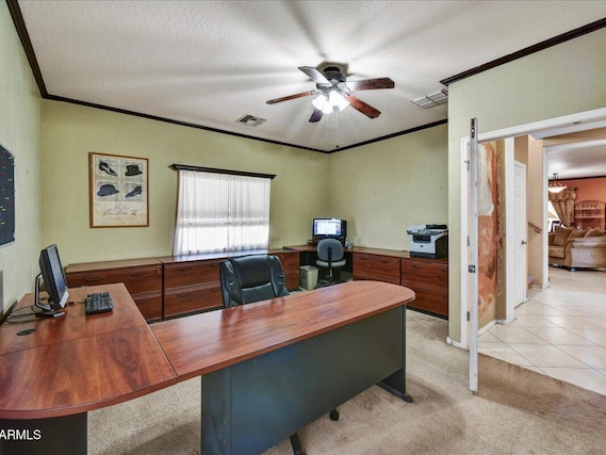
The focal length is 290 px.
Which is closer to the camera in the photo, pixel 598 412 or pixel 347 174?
pixel 598 412

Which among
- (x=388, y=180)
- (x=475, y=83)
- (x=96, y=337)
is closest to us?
(x=96, y=337)

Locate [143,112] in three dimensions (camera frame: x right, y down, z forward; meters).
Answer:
(-2.15, -1.55, 3.91)

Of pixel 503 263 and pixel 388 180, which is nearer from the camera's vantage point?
pixel 503 263

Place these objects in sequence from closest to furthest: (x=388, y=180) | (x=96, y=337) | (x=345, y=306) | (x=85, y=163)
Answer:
(x=96, y=337) → (x=345, y=306) → (x=85, y=163) → (x=388, y=180)

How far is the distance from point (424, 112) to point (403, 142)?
93 cm

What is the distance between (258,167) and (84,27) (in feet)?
10.3

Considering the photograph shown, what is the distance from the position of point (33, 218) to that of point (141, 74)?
5.69 ft

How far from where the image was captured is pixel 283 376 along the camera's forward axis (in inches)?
60.5

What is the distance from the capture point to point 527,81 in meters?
2.49

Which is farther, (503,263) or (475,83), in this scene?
(503,263)

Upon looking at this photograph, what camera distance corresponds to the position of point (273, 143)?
17.5ft

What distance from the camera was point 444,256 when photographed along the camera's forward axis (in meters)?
3.87

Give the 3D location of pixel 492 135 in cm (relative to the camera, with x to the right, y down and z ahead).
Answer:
(178, -86, 270)

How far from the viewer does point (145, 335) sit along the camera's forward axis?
4.81 ft

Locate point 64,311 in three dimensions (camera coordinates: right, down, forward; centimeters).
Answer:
(-151, 53, 184)

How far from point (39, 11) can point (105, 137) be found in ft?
6.26

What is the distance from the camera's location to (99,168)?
369 centimetres

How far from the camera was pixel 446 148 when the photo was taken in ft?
13.8

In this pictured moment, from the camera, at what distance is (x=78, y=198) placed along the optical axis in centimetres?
356

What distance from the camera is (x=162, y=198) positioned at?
4.19 m

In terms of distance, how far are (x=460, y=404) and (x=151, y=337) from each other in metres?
2.13

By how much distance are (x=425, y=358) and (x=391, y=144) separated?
351 cm
